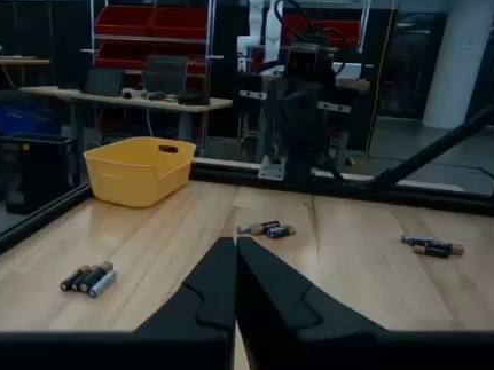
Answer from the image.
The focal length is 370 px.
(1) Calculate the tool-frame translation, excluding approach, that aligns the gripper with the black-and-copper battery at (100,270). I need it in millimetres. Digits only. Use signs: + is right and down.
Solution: [-121, 171]
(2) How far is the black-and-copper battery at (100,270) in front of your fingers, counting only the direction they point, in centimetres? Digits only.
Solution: 26.2
